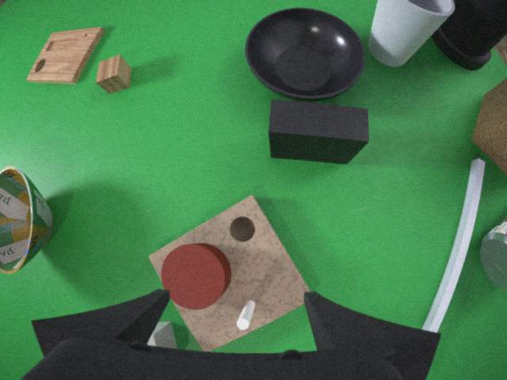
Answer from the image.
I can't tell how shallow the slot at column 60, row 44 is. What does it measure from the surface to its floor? 0.5 centimetres
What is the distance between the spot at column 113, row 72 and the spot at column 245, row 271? 22.8 centimetres
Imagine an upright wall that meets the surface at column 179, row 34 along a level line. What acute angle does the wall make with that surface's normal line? 0°
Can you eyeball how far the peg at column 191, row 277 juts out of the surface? 2.6 centimetres
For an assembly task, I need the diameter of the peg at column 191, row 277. 4.7 centimetres
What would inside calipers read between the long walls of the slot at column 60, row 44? 1.8 centimetres
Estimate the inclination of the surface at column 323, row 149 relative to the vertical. 0°
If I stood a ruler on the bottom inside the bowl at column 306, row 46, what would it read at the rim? 3.1 centimetres
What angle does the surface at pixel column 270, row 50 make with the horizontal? 37°
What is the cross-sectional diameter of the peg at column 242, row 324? 0.7 centimetres
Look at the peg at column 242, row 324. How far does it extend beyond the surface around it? 4.6 centimetres
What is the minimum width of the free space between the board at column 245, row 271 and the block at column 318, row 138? 3.6 centimetres
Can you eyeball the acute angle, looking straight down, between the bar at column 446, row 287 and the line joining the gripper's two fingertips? 67°
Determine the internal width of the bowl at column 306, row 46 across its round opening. 10.1 centimetres
